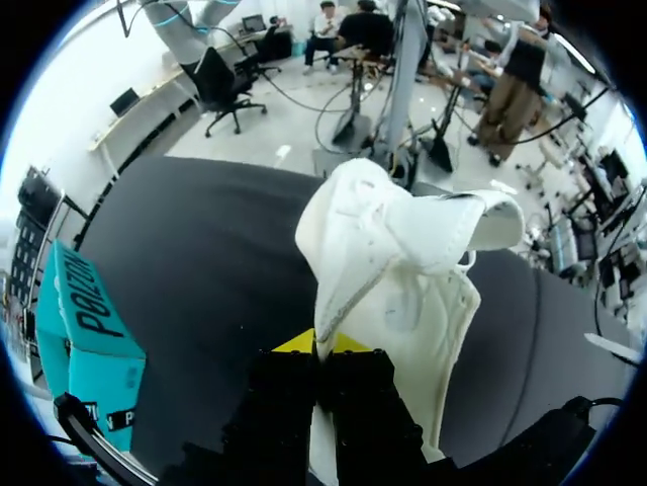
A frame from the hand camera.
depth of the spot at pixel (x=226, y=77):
48.2 inches
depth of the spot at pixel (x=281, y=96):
78.1 inches
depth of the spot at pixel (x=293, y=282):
11.0 inches
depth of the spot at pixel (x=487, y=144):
56.1 inches
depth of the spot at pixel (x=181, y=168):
16.3 inches
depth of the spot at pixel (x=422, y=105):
71.7 inches
